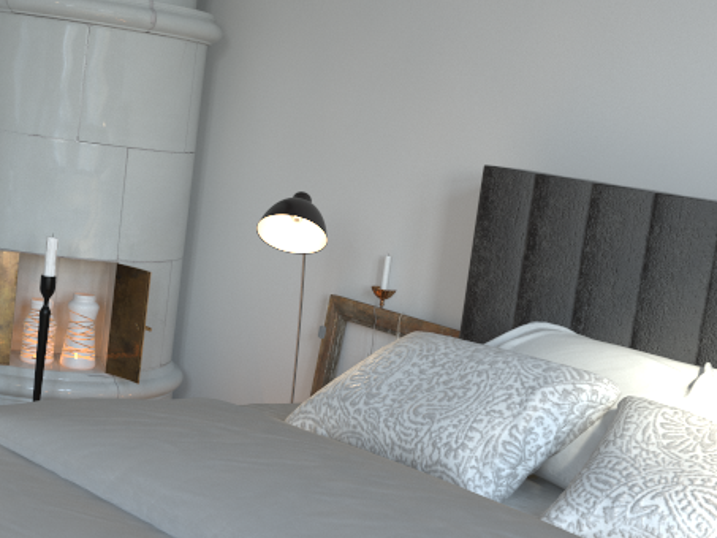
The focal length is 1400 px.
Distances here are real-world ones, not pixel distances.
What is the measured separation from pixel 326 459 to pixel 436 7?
6.04 ft

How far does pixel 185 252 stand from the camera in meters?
4.45

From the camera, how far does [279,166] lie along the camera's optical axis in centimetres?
409

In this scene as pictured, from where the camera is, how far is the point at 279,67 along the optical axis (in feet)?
13.5

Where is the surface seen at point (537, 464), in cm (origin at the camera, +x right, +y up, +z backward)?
(29, -32, -226)

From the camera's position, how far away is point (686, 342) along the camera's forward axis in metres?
2.76

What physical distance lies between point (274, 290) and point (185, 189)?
0.39 metres

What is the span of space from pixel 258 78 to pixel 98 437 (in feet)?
7.36

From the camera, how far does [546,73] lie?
3.30m

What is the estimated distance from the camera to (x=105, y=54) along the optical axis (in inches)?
150

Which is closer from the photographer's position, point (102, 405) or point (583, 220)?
point (102, 405)

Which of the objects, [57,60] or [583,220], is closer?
[583,220]

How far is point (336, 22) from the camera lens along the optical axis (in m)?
3.91

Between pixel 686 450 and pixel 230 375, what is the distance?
234 centimetres

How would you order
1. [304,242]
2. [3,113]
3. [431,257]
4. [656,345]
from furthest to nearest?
[3,113], [431,257], [304,242], [656,345]

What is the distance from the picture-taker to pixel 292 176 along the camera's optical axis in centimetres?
404

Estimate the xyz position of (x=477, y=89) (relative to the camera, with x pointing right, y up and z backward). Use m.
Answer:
(0.29, 0.44, -3.48)

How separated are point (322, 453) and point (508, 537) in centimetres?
39

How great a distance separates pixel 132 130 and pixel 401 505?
2.25 m

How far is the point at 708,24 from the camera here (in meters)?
2.95

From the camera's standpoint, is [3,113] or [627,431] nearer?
[627,431]

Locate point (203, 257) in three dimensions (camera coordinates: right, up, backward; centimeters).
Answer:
(-48, 4, -438)

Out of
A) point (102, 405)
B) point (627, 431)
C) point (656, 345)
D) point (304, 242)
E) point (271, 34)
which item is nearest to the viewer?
point (627, 431)
